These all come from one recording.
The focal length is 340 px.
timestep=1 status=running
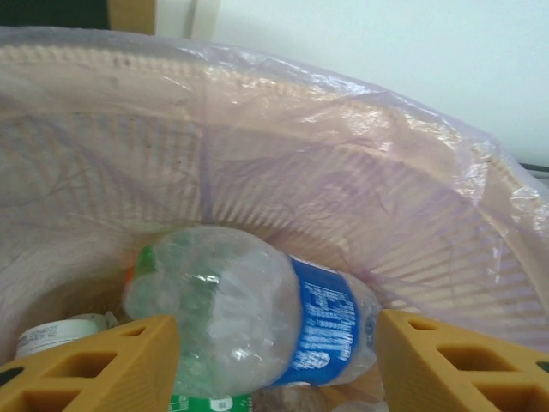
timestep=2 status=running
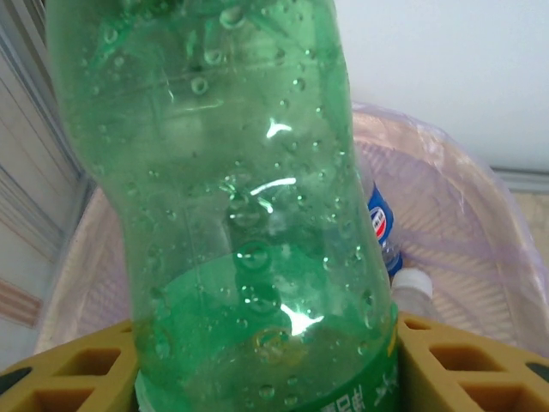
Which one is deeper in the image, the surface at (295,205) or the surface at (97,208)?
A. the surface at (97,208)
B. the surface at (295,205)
A
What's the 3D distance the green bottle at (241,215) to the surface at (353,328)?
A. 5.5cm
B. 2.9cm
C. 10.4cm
B
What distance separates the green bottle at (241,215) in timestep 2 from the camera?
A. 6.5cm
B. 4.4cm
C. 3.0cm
A
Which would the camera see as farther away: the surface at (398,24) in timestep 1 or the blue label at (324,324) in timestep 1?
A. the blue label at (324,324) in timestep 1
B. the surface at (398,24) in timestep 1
B
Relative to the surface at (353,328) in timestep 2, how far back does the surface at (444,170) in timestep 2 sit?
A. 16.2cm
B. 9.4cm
A
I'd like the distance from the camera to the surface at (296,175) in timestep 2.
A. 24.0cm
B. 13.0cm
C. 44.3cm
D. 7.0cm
D
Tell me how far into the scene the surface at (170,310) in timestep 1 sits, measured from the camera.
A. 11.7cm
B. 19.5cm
A
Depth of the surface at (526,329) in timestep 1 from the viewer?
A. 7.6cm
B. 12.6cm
B
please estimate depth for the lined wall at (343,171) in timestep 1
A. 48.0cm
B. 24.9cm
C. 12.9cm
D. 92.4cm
C
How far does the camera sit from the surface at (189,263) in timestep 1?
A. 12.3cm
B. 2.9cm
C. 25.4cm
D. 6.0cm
A
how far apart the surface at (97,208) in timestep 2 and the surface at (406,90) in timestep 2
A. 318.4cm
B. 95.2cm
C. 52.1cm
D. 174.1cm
C
